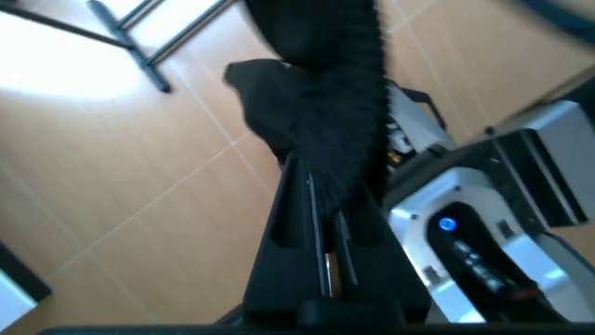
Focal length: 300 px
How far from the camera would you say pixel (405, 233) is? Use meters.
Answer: 0.371 meters from the camera.
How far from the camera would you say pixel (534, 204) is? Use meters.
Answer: 0.359 meters from the camera.
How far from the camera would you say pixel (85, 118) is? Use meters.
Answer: 1.193 meters from the camera.
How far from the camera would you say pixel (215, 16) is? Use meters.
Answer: 1.122 meters from the camera.
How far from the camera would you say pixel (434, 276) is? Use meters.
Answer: 0.378 meters from the camera.
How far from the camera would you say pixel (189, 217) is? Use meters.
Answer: 1.303 meters from the camera.
